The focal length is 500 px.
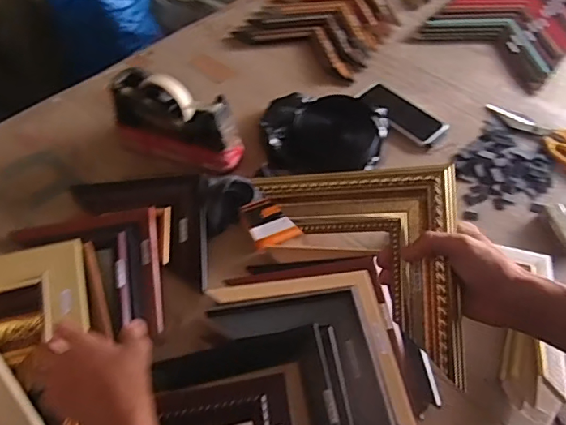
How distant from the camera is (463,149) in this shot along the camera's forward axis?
86.4 centimetres

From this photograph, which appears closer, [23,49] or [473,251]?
[473,251]

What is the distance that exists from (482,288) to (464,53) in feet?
2.567

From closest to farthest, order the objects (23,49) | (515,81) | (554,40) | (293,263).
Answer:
1. (293,263)
2. (515,81)
3. (554,40)
4. (23,49)

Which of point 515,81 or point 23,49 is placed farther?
point 23,49

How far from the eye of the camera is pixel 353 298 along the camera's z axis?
0.617m

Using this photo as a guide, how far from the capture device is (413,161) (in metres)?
0.858

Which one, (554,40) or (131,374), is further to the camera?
(554,40)

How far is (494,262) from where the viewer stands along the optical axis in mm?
417

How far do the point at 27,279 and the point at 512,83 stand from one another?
91.8 cm

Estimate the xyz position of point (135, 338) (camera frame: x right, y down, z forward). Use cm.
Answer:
(-14.0, 12.0, 47.8)

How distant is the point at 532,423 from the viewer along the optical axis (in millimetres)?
585

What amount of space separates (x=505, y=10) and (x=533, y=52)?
16.8 cm

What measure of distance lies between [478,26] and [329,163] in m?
0.582

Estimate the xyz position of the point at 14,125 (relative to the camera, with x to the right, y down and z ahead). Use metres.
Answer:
(-0.456, -0.148, 0.851)

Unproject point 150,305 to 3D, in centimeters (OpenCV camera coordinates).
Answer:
(-17.1, 12.0, 64.7)

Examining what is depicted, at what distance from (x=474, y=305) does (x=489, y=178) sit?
1.473 ft

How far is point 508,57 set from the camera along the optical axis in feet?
3.463

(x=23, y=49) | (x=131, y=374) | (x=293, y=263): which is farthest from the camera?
(x=23, y=49)

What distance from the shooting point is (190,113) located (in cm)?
75.3

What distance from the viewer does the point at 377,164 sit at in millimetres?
816

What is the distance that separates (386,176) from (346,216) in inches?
2.13

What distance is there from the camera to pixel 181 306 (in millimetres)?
646
